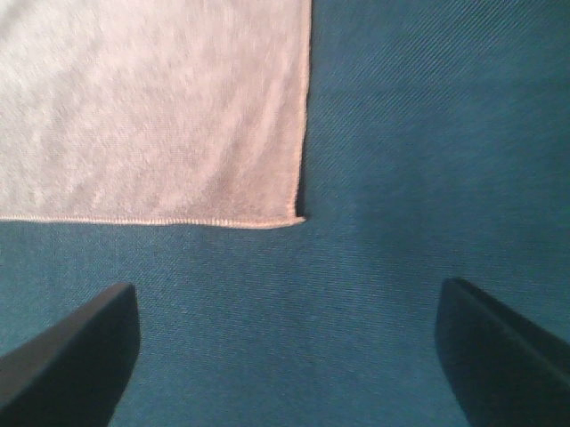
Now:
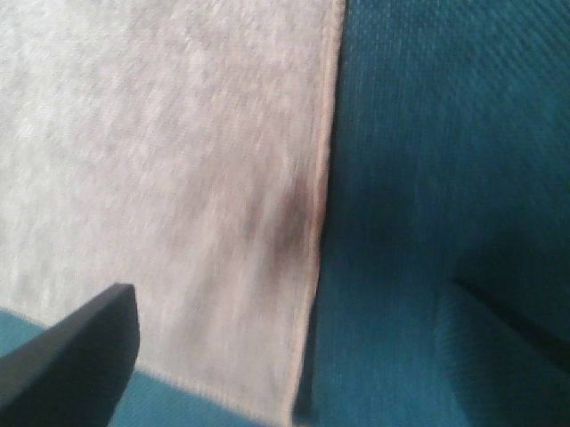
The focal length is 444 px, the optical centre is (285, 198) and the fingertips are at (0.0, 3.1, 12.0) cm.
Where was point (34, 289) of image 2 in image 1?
[87, 195]
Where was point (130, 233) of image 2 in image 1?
[176, 129]
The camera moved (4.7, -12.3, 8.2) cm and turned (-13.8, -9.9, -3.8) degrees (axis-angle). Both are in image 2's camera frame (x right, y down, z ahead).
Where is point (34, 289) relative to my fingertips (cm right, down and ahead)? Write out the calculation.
Same point in image 1: (87, 195)
Lens distortion: small
Without the rotation = (87, 195) rotated by (13.8, 9.9, 3.8) degrees = (173, 79)
Disparity in y = 79 - 289 = -210 px
Pixels from centre = 79 - 198 = -119 px
Depth = (focal length * move down - pixels from centre * move ahead) / disparity = (444 * (-12.3) - (-119) * 8.2) / (-210) = (-5461.2 - (-975.8)) / (-210) = -4485.4 / (-210) = 21.4 cm
Right of the camera ~ -12.0 cm
Down from the camera ~ 4.3 cm
From the fingertips = (right, down, depth) - fingertips = (-12.0, 4.3, 21.4) - (0.0, 3.1, 12.0) = (-12.0, 1.2, 9.4) cm
Between the fingers? no
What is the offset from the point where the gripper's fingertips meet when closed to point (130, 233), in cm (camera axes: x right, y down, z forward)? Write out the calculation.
Same point in image 1: (176, 129)
Lens distortion: small
Without the rotation = (176, 129) rotated by (13.8, 9.9, 3.8) degrees = (259, 11)
Disparity in y = 11 - 233 = -222 px
Pixels from centre = 11 - 198 = -187 px
Depth = (focal length * move down - pixels from centre * move ahead) / disparity = (444 * (-12.3) - (-187) * 8.2) / (-222) = (-5461.2 - (-1533.4)) / (-222) = -3927.8 / (-222) = 17.7 cm
Right of the camera = (x - centre x) * depth / focal length = (130 - 285) * 17.7 / 444 = -6.2 cm
Down from the camera = (y - centre y) * depth / focal length = (233 - 198) * 17.7 / 444 = 1.4 cm
From the fingertips = (right, down, depth) - fingertips = (-6.2, 1.4, 17.7) - (0.0, 3.1, 12.0) = (-6.2, -1.7, 5.7) cm
Between the fingers? no
